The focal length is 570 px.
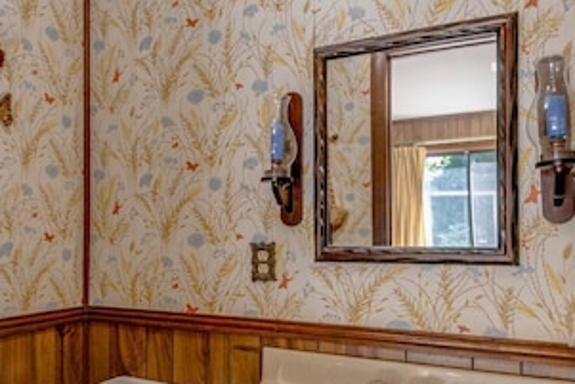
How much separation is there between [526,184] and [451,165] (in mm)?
178

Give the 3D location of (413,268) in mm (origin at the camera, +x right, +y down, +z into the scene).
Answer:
(334, 215, 1625)

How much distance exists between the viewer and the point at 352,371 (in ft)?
5.28

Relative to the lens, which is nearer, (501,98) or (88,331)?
(501,98)

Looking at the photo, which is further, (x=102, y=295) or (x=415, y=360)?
(x=102, y=295)

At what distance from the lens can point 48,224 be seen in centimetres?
184

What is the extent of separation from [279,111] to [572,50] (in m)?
0.72

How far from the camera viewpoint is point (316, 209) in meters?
1.72

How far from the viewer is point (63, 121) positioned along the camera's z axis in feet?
6.37

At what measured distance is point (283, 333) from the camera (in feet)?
5.58

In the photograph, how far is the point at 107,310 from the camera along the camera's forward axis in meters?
1.94

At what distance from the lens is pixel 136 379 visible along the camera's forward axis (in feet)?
6.00

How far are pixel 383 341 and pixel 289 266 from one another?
345 millimetres

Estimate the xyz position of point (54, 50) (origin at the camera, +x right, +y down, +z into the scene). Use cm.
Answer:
(-80, -49, 192)

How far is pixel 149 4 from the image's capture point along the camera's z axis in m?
1.99

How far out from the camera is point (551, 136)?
4.67ft

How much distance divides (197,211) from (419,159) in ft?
2.26

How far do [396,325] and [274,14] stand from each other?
0.99m

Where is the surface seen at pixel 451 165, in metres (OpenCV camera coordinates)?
(0.41, -0.06, 1.61)

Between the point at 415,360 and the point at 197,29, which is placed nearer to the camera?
the point at 415,360

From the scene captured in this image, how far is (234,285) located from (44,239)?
0.66m
